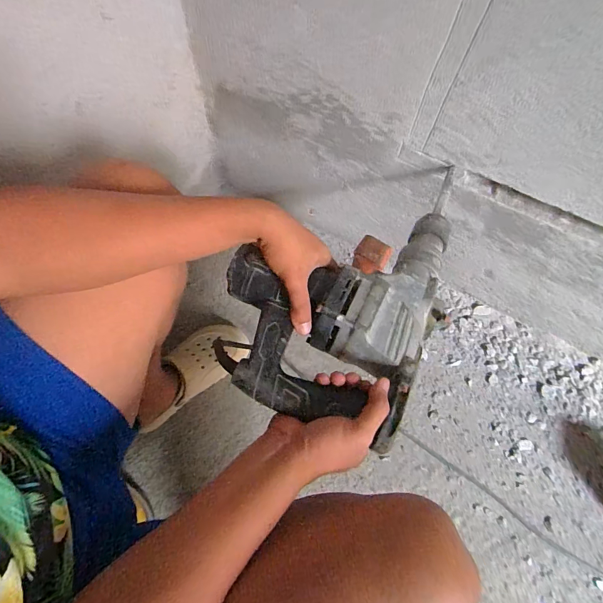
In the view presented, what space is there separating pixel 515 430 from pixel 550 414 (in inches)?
3.24

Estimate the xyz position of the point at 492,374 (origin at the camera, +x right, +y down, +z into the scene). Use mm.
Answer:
(405, 154, 769)

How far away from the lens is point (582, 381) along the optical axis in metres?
0.75

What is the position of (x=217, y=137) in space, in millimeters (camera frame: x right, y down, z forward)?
(-193, -379, 840)

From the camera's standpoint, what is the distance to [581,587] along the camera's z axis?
0.61 m

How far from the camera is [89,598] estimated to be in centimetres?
27.2

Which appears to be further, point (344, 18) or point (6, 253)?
point (344, 18)

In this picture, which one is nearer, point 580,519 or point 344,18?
point 344,18

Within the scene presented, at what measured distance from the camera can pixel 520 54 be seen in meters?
0.43

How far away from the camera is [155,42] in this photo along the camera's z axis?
57.9 centimetres

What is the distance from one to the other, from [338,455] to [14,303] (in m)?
0.35

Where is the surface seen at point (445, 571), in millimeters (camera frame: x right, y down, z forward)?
(112, 211, 283)

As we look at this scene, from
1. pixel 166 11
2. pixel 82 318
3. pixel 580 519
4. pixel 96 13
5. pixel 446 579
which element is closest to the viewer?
pixel 446 579

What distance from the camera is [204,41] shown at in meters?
0.63

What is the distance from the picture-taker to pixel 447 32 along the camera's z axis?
0.45m

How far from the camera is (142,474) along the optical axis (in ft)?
2.25

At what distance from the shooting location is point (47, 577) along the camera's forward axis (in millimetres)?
294

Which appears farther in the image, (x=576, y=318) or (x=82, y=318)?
(x=576, y=318)

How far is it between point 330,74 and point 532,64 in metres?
0.28

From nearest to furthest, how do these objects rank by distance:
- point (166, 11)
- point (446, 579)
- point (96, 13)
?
1. point (446, 579)
2. point (96, 13)
3. point (166, 11)

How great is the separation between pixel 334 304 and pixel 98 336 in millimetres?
258

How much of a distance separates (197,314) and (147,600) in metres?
0.60

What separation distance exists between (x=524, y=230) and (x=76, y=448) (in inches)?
28.49
